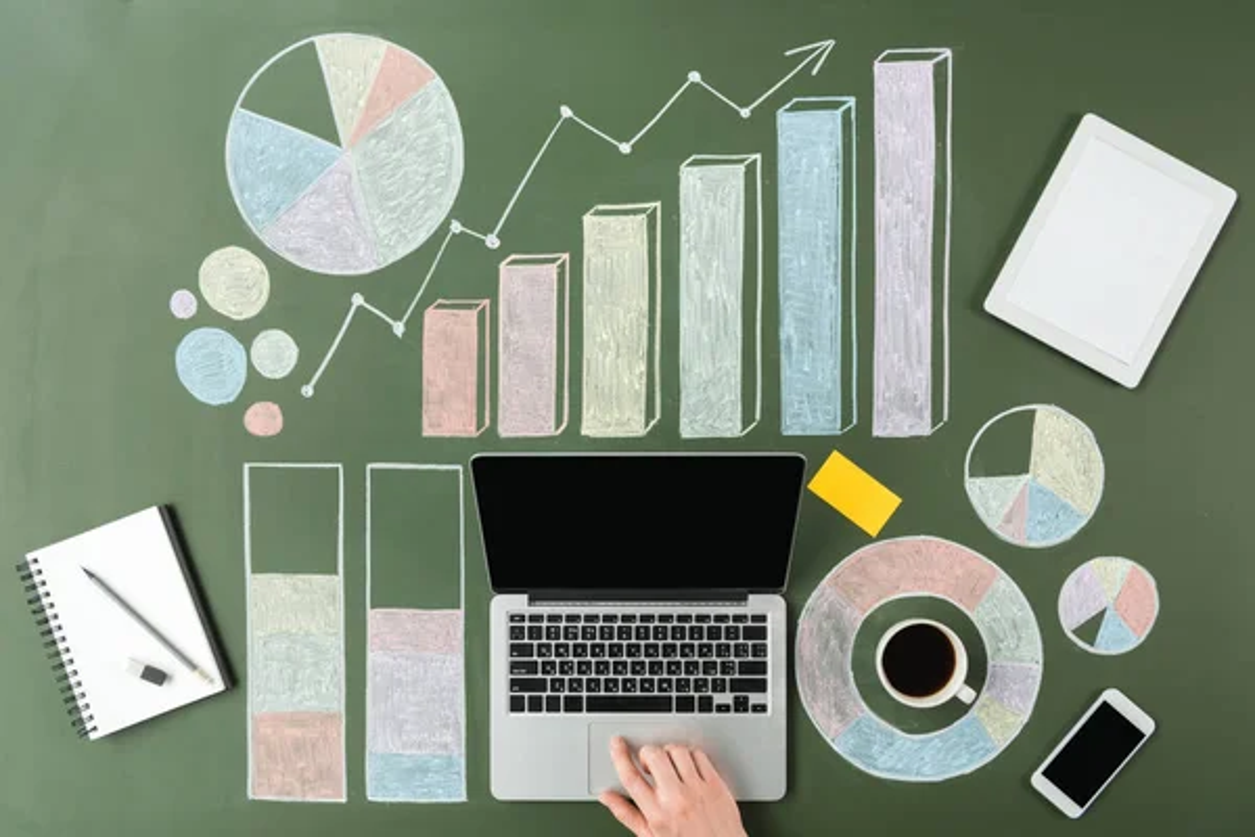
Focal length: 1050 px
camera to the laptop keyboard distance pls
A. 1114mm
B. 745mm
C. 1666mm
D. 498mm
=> A. 1114mm
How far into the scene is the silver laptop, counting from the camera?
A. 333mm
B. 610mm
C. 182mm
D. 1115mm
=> D. 1115mm
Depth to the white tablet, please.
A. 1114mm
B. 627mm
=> A. 1114mm
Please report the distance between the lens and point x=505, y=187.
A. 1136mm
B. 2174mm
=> A. 1136mm
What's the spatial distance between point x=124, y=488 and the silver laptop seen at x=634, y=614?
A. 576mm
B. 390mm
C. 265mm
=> A. 576mm
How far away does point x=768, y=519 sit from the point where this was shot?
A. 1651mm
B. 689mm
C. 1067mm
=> C. 1067mm
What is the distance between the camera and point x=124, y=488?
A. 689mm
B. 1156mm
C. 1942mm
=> B. 1156mm
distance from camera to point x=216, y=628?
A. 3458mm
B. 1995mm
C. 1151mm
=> C. 1151mm
